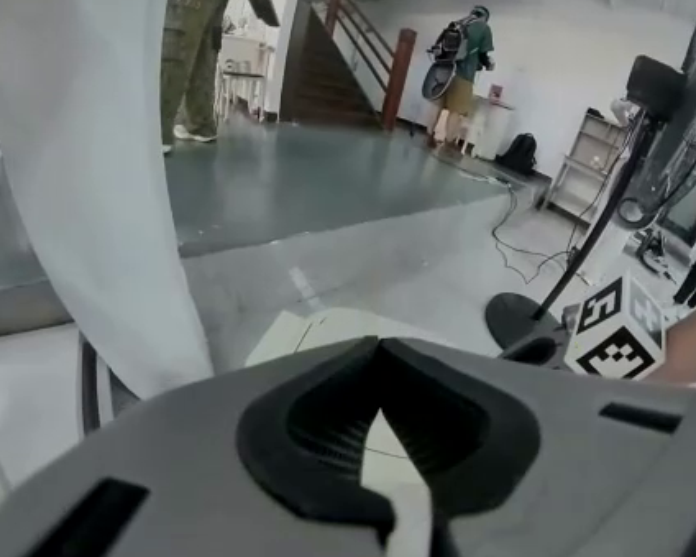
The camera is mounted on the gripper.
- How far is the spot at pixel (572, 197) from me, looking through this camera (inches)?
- Looks like 84.5 inches.
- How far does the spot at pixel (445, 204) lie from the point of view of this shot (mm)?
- The spot at pixel (445, 204) sits about 1100 millimeters away.
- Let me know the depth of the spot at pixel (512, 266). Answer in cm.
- I'd say 129.1 centimeters.
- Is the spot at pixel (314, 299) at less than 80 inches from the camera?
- Yes
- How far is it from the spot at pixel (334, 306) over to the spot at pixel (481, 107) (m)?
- Somewhere around 3.249 meters.
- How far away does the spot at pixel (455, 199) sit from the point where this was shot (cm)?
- 118.2 centimeters or so.
